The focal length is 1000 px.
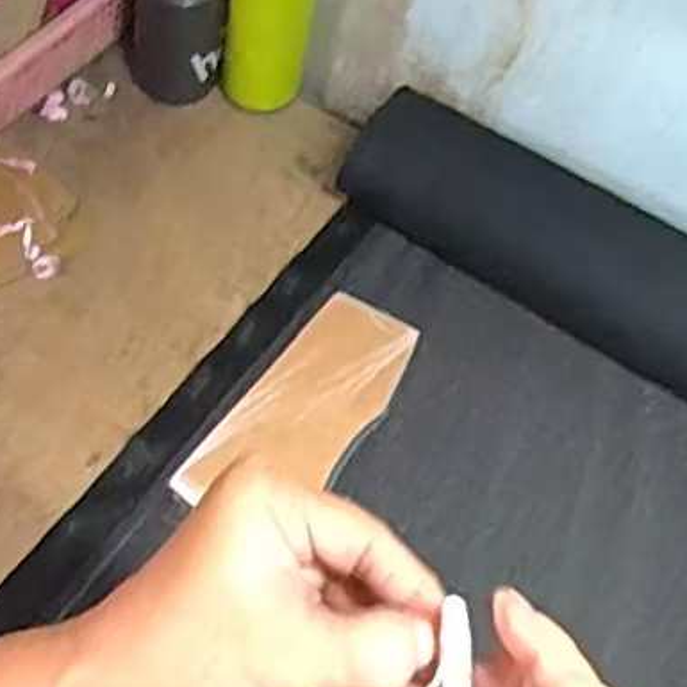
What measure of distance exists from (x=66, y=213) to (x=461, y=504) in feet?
1.109

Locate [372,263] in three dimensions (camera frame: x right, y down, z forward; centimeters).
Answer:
(1.9, -5.9, 72.6)

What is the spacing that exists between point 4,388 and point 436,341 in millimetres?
292

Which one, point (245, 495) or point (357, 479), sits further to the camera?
point (357, 479)

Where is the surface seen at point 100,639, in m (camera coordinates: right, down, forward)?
(-0.071, 0.086, 0.294)

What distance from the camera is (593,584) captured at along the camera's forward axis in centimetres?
62.7

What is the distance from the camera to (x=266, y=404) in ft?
2.152

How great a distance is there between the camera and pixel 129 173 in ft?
2.436

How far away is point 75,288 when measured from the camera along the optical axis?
2.225 feet

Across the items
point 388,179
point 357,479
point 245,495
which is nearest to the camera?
point 245,495

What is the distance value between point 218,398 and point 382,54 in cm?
30.7

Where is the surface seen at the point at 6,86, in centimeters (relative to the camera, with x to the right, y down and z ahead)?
(-24.4, -18.6, 68.5)

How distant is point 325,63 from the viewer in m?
0.801

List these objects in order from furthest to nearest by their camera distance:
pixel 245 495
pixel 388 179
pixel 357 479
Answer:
pixel 388 179 → pixel 357 479 → pixel 245 495

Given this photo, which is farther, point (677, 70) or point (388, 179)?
point (388, 179)

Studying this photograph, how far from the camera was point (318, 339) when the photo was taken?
27.15 inches

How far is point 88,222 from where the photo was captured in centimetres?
71.0

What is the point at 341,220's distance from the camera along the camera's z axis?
2.434ft

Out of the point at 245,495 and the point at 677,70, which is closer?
the point at 245,495

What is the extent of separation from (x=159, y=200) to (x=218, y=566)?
486mm

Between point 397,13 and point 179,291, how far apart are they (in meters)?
0.264

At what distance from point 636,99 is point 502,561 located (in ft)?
0.997

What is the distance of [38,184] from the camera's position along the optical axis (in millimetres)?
711
